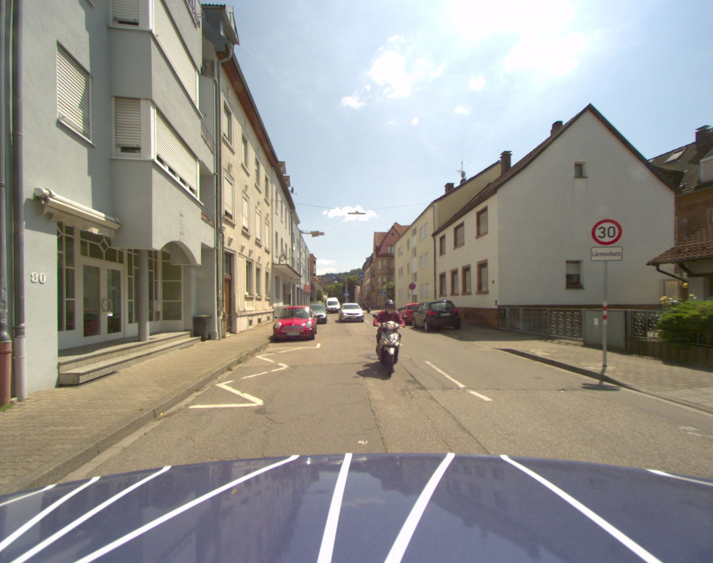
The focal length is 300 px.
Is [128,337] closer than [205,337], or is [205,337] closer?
[128,337]

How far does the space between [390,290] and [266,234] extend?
92.5 ft

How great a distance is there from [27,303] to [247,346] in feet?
21.0

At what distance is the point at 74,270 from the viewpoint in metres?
6.73

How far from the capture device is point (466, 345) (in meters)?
11.2

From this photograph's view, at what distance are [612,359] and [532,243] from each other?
882cm

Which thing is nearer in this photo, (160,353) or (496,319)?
(160,353)

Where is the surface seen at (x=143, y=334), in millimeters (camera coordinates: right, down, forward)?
(-5483, 1357, 7546)

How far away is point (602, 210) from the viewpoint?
52.6 feet

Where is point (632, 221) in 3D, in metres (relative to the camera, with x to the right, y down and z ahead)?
(14.18, -3.03, 16.19)

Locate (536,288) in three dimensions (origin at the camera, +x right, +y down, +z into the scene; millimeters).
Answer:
(8949, 376, 15336)

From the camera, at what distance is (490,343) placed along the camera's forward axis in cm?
1159

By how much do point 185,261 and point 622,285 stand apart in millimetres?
20138

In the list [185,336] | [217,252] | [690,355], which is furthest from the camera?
[217,252]

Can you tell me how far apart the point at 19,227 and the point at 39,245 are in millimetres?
384

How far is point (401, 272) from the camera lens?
39510 mm

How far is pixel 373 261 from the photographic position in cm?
7230

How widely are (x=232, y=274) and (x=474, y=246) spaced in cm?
1320

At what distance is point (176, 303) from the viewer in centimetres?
1099

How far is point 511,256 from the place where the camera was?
15.3 metres

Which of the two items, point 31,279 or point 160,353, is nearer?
point 31,279

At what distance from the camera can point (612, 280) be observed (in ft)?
52.2

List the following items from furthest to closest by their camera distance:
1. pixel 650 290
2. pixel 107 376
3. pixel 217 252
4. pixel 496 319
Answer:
pixel 650 290, pixel 496 319, pixel 217 252, pixel 107 376
